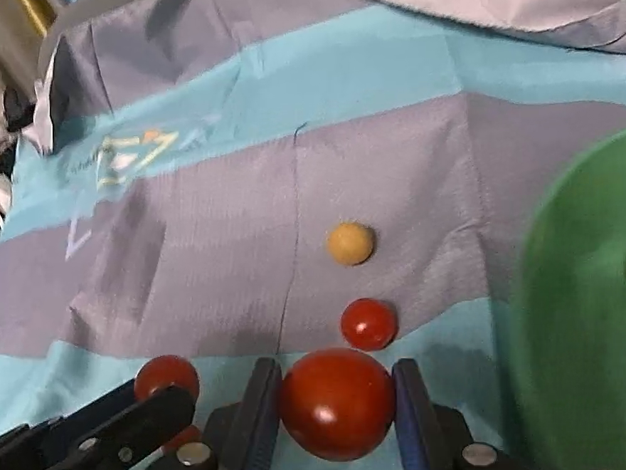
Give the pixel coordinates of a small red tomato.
[369, 324]
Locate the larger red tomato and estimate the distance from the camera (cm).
[337, 402], 10.2 centimeters
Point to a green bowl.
[567, 338]
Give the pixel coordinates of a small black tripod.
no small black tripod in view
